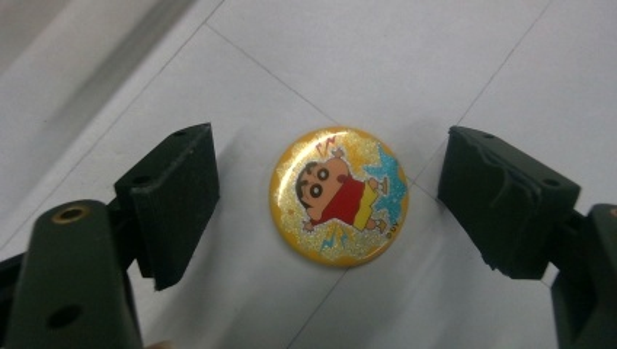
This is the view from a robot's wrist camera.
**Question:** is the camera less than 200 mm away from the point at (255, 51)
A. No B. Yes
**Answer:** B. Yes

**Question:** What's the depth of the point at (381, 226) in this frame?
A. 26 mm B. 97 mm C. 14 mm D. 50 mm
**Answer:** B. 97 mm

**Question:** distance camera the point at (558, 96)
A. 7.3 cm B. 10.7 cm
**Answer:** B. 10.7 cm

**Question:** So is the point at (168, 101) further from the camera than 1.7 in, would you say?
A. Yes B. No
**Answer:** A. Yes

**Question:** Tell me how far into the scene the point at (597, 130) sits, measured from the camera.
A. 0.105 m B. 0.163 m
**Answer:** A. 0.105 m

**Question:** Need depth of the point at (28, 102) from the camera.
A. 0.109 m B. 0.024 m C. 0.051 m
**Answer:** A. 0.109 m

